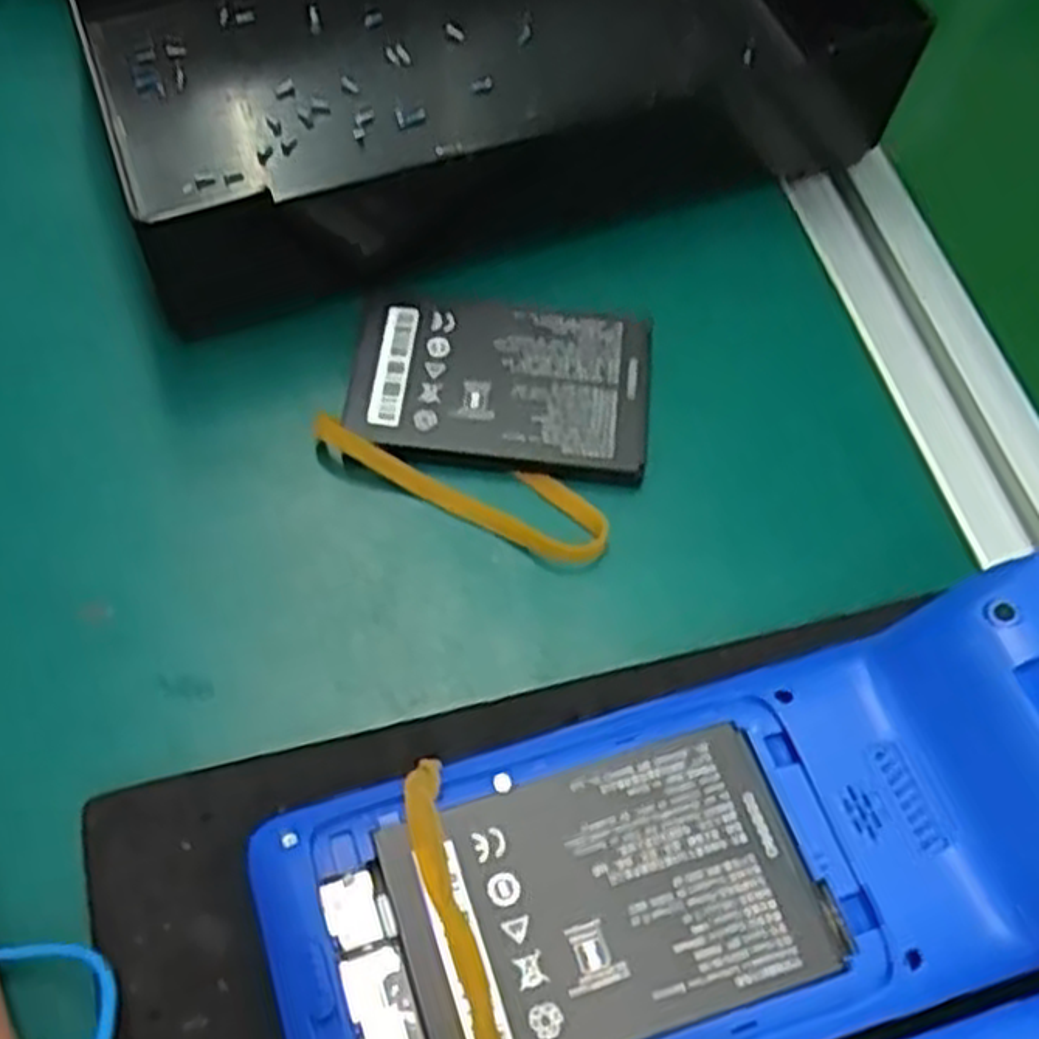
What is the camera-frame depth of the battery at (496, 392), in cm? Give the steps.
Edge pixels: (352, 367), (649, 402)
Real span across the view ≈ 9.1 cm
Apparent span = sqrt((649 - 352)^2 + (402 - 367)^2) = 299 px
Focal length ≈ 1120 px
Distance from the camera = focal length * real span / apparent span = 1120 * 9.1 / 299 = 34.1 cm
